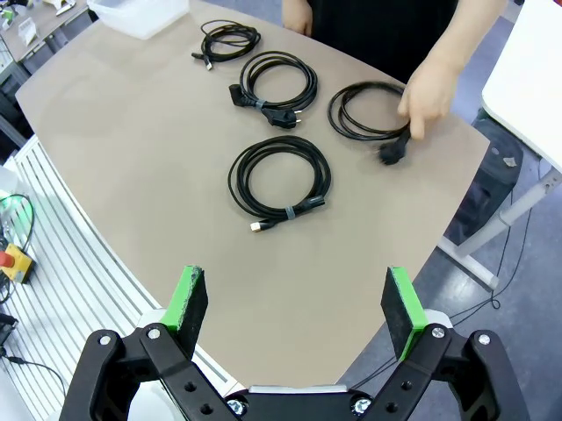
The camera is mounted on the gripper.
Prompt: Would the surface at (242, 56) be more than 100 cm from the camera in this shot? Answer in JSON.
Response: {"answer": false}

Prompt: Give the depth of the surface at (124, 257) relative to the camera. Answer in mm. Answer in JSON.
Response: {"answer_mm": 475}

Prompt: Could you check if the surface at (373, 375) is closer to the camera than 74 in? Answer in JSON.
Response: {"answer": true}

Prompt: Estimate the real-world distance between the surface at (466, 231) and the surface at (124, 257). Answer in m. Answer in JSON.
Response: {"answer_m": 1.409}

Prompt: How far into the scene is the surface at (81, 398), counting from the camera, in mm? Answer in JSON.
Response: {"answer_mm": 63}

